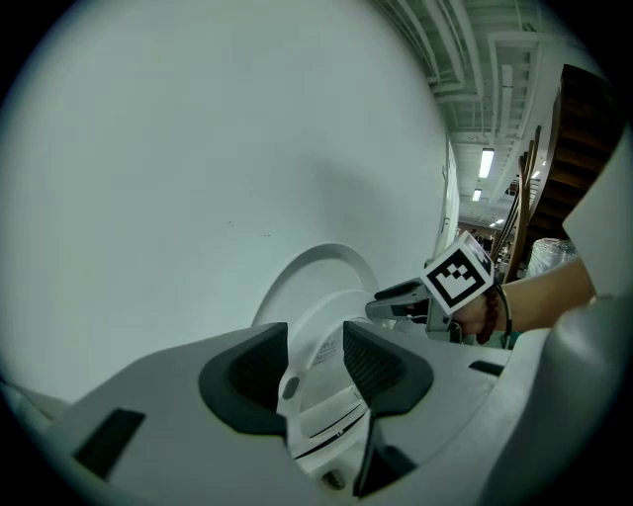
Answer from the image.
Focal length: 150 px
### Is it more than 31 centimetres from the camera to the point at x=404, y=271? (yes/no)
yes

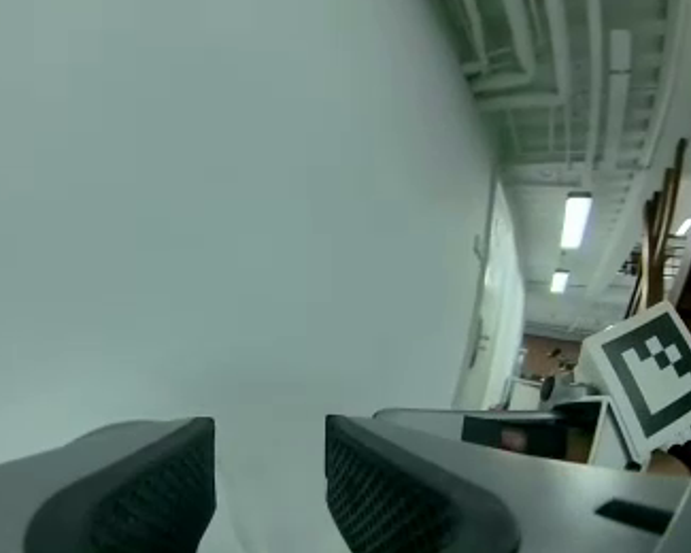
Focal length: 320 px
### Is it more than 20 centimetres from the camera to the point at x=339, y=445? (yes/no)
no

